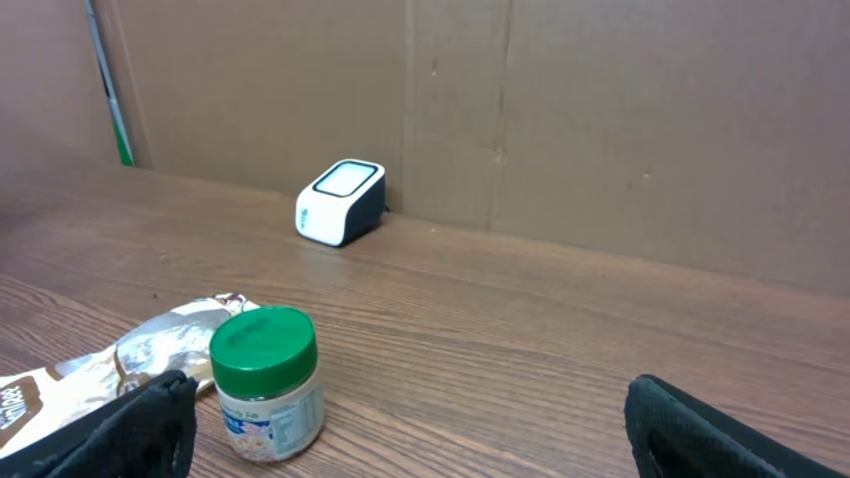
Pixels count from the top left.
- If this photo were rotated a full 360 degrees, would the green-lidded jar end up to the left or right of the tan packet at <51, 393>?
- Right
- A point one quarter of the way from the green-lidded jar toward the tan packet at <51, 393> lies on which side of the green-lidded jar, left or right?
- Left
